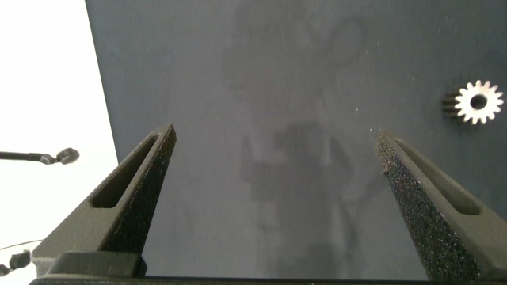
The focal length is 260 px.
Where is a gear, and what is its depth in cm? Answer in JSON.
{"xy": [474, 103], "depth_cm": 26.1}
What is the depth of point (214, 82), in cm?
32.2
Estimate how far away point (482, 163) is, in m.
0.279
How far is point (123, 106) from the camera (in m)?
0.346
